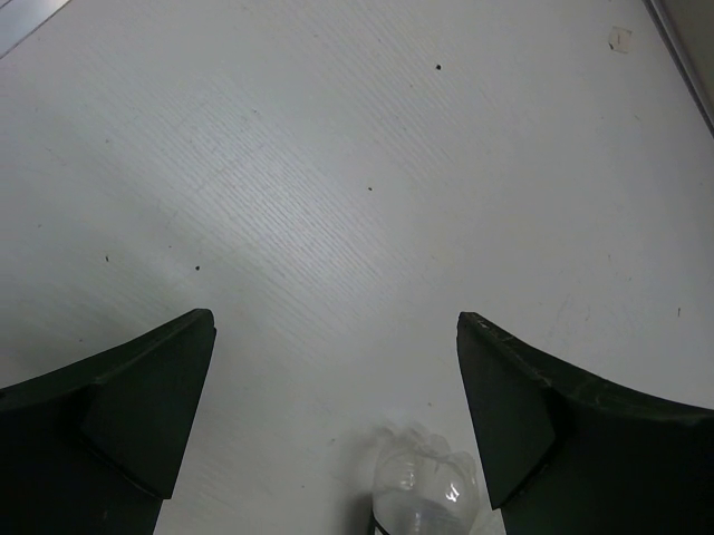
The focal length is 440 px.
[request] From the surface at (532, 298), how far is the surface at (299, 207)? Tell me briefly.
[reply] Roughly 20.0 cm in a straight line.
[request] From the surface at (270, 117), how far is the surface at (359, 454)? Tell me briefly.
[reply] Roughly 21.3 cm in a straight line.
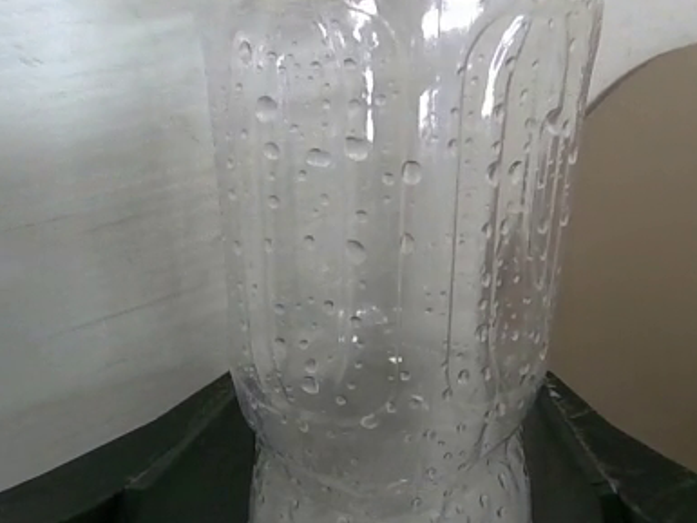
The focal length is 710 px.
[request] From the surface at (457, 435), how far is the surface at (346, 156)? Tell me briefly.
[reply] Roughly 5.1 cm in a straight line.
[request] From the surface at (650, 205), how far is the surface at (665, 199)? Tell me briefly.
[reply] Roughly 0.3 cm in a straight line.
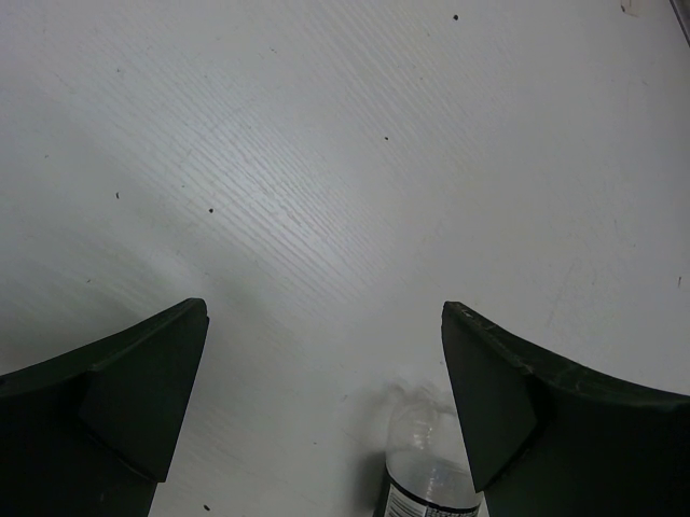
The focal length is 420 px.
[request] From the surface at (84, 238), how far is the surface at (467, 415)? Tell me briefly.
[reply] Roughly 17.6 cm in a straight line.
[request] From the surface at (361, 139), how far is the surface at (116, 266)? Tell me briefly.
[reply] Roughly 14.9 cm in a straight line.
